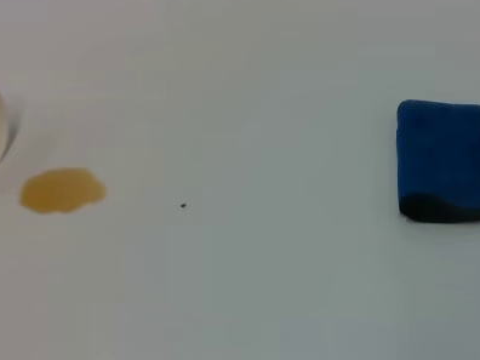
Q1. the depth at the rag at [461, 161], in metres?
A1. 0.598 metres

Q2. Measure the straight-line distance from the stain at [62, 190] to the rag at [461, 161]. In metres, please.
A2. 0.321 metres

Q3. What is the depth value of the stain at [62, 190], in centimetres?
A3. 59.5 centimetres

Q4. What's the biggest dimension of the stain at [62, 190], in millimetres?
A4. 66 millimetres

